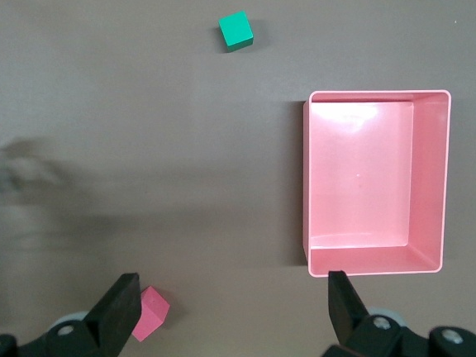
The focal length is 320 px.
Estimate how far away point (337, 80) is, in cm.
62.0
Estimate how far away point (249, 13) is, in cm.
59.9
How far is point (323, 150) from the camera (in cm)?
63.5
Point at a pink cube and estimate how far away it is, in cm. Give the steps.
Location: (155, 307)
Endpoints: (147, 335), (157, 292)
Size in pixels = sqrt((157 - 147)^2 + (335 - 292)^2) = 44 px
Actual size: about 8.2 cm
Depth = focal length * actual size / size in pixels = 320 * 8.2 / 44 = 59.6 cm
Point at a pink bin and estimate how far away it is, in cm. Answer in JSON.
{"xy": [375, 145], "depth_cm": 63.8}
